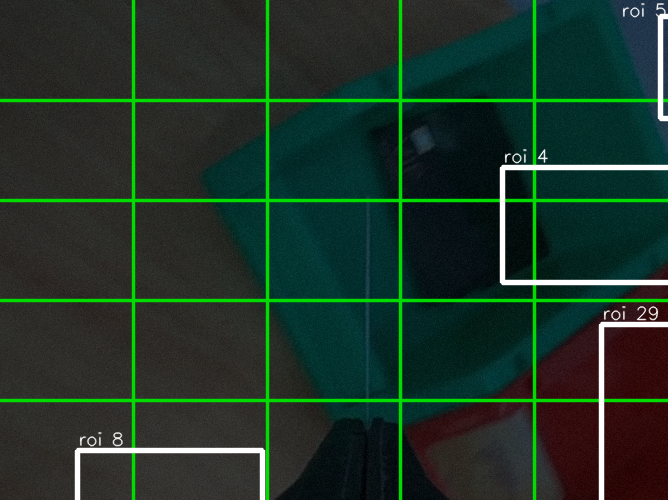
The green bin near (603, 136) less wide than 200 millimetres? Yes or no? yes
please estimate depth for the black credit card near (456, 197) It's about 357 millimetres away.
